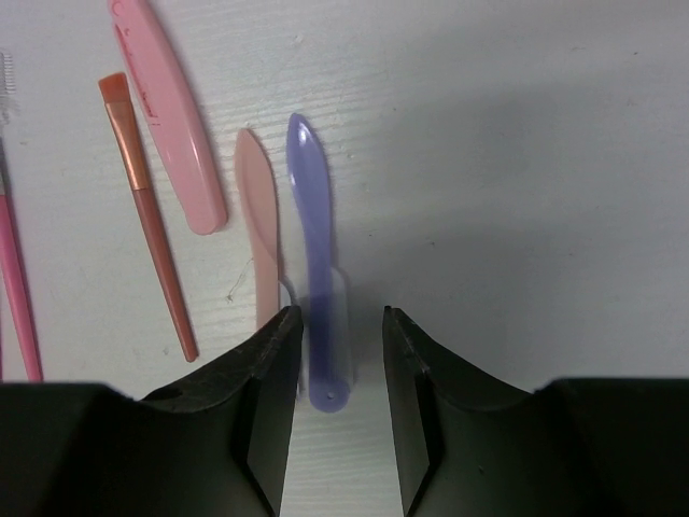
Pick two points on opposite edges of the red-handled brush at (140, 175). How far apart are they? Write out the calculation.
Physical size ≈ 10.3 cm
Edges: (110, 76), (195, 359)
Size in pixels = √((195 − 110)² + (359 − 76)²) = 295 px
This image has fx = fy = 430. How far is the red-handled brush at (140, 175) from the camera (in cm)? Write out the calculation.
Distance from the camera = focal length × physical size ÷ size in pixels = 430 × 10.3 ÷ 295 = 15.0 cm
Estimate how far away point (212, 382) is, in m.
0.080
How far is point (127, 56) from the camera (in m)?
0.136
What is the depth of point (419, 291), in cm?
14.8
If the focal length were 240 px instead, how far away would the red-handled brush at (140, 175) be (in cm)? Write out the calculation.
Distance from the camera = focal length × physical size ÷ size in pixels = 240 × 10.3 ÷ 295 = 8.4 cm
